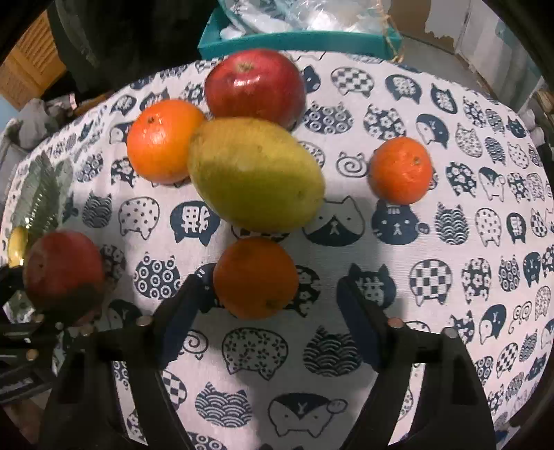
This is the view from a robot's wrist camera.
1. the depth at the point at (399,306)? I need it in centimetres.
11.4 centimetres
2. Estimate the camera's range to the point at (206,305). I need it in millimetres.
131 millimetres
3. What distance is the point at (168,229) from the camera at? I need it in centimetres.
14.8 centimetres
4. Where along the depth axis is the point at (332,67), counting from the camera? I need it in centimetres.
15.3 centimetres
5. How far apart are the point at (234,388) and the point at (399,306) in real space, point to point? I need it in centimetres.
12.1 centimetres
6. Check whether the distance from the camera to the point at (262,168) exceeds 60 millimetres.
yes
